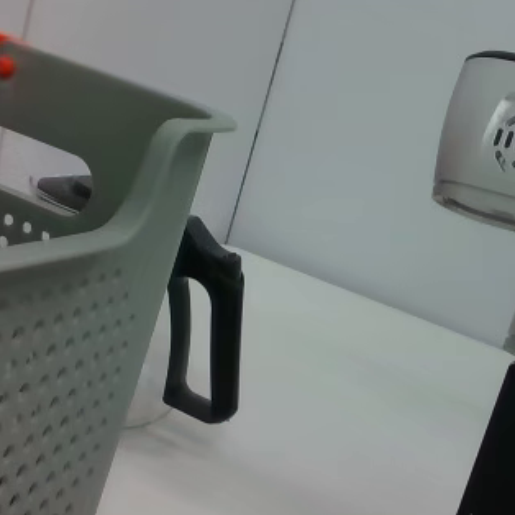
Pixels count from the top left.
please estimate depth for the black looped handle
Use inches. 19.9 inches
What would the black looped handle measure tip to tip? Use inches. 3.9 inches
